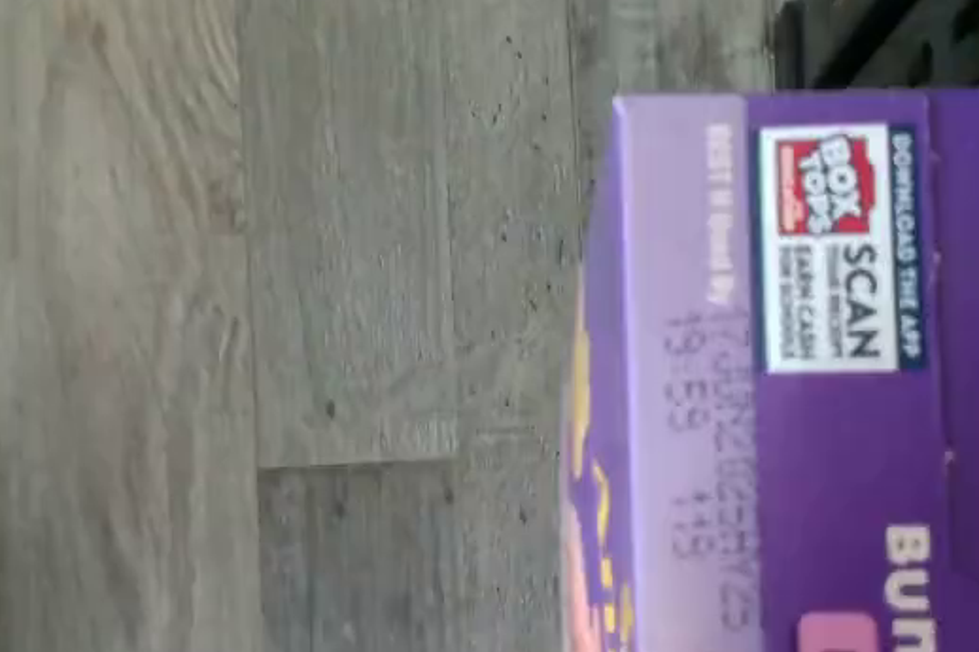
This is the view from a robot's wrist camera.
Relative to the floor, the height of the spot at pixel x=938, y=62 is 0.18 metres.
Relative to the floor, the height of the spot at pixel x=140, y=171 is 0.00 metres.
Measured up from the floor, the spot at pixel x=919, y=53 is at 0.17 metres.
